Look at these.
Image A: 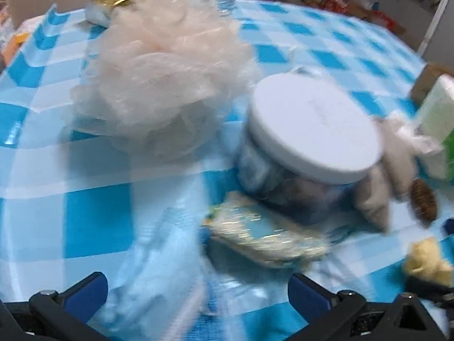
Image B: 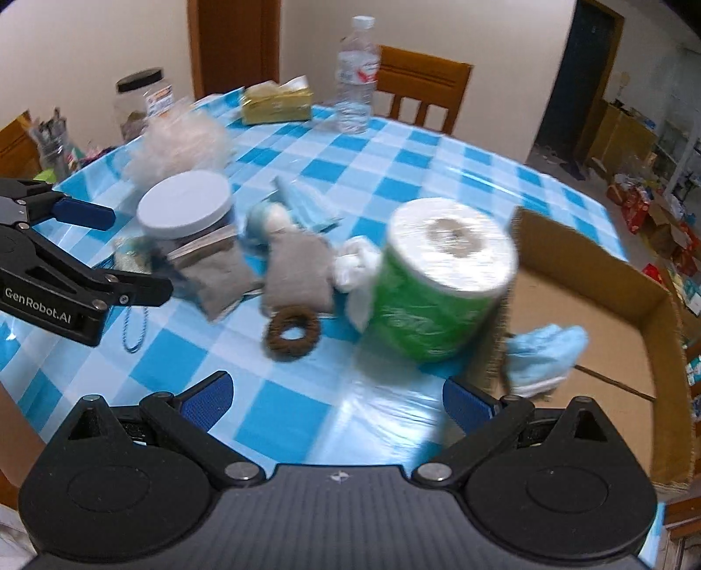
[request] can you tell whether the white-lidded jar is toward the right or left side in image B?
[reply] left
